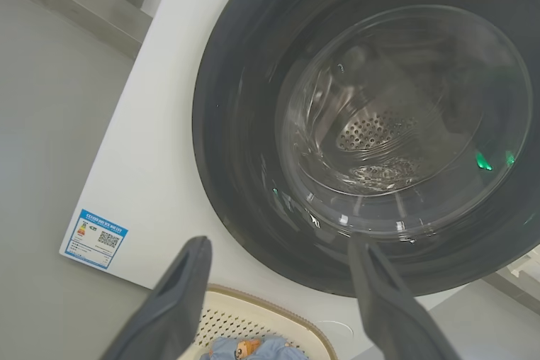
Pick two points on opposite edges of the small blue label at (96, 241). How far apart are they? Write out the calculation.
Real size: about 6.6 cm
Edges: (73, 230), (116, 250)
Apparent size = sqrt((116 - 73)^2 + (250 - 230)^2) = 47 px
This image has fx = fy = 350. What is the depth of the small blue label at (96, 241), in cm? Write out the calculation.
Distance from the camera = focal length * real size / apparent size = 350 * 6.6 / 47 = 49.1 cm
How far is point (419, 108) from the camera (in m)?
0.438
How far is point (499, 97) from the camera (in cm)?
39.6
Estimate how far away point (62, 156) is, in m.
0.682
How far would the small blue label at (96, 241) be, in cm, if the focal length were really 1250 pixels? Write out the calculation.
Distance from the camera = focal length * real size / apparent size = 1250 * 6.6 / 47 = 175.5 cm
